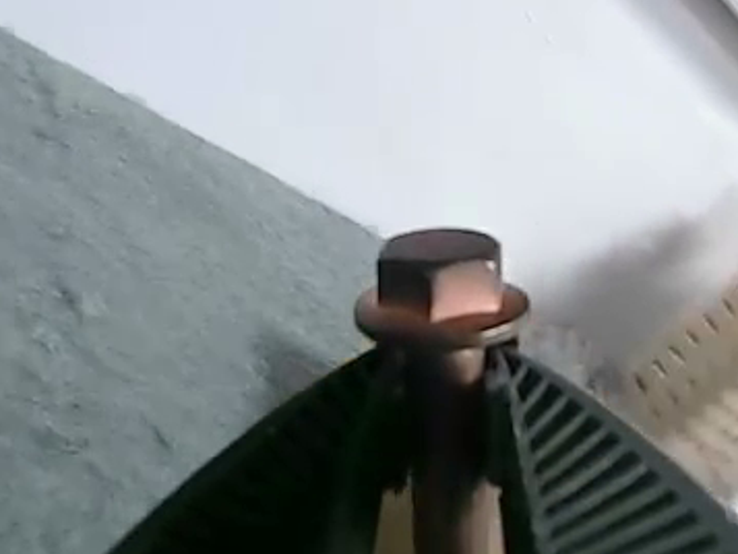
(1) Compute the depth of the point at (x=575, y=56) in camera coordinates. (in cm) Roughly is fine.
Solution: 54
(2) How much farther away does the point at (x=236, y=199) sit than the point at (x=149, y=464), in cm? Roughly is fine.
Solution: 17
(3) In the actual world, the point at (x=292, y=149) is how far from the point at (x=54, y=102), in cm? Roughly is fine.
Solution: 14
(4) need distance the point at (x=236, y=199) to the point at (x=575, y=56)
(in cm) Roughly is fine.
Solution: 22
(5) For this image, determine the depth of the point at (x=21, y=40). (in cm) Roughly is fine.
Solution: 44
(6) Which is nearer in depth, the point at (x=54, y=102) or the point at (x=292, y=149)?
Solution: point at (x=54, y=102)
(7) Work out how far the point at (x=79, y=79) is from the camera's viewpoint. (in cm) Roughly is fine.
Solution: 45
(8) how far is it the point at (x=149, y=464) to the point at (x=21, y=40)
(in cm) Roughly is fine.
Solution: 24
